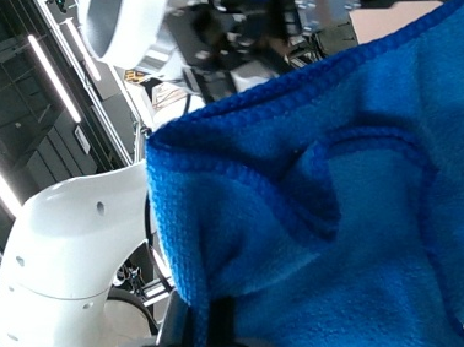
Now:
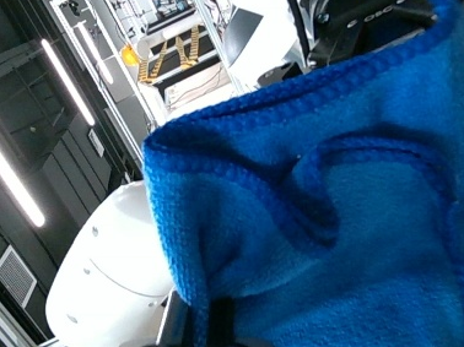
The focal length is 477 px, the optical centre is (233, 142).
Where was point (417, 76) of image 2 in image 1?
moved
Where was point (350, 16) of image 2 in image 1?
moved
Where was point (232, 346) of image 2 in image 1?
on the gripper
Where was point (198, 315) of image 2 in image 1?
on the gripper
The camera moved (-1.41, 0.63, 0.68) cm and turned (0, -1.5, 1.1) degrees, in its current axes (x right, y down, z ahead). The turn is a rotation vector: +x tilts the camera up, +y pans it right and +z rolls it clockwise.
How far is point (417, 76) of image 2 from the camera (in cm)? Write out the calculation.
In image 1: it moved, so can't triangulate
Depth by eye ≈ 14.8 cm
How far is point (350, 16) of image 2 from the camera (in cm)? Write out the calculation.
In image 1: it moved, so can't triangulate
Depth by eye ≈ 24.1 cm
